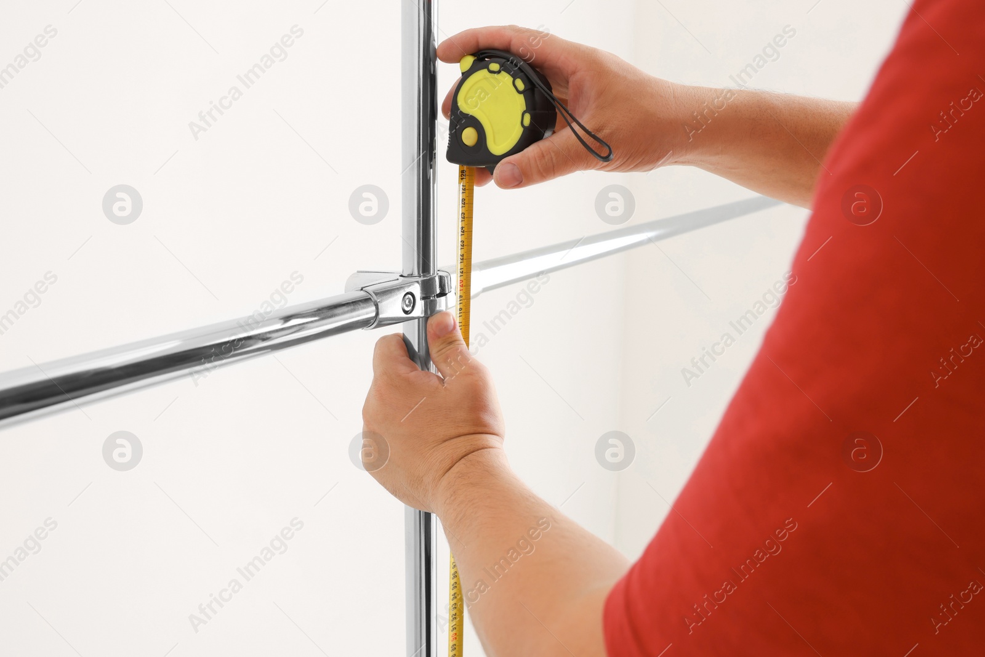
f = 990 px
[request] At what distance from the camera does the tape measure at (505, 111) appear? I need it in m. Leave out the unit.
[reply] 0.623
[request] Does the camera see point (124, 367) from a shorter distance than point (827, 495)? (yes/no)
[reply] no
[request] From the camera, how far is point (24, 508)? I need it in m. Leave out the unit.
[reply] 0.740
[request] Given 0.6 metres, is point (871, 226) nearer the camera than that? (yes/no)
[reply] yes
